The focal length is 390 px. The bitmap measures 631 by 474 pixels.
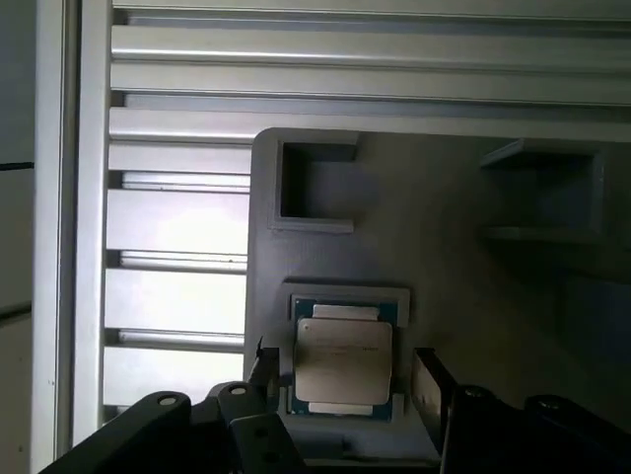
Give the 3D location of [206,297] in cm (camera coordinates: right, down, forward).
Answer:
(-5.5, 2.8, 19.4)

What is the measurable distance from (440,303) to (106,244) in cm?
16.6

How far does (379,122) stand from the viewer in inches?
7.39

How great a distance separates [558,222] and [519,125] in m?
0.053

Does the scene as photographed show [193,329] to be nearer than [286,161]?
No

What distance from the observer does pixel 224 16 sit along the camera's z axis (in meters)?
0.190

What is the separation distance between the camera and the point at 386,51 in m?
0.188

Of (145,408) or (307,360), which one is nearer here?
(145,408)

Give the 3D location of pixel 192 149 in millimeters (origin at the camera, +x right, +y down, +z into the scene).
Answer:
(-61, -45, 192)

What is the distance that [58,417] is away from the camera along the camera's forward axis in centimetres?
19.7

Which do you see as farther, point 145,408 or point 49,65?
point 49,65

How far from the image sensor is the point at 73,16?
0.192m

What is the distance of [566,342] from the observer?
183 mm

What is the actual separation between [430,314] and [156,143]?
157mm

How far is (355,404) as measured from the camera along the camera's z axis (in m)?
0.173

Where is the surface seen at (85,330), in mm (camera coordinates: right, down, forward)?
(-117, 45, 195)

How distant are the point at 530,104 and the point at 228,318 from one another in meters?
0.181

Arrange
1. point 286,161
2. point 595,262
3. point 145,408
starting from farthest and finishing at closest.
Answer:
point 595,262
point 286,161
point 145,408

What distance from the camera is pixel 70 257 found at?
0.645ft

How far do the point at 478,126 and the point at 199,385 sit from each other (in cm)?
18.8

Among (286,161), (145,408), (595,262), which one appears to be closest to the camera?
(145,408)

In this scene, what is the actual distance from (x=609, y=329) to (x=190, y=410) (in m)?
0.149

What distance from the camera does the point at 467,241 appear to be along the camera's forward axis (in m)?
0.182
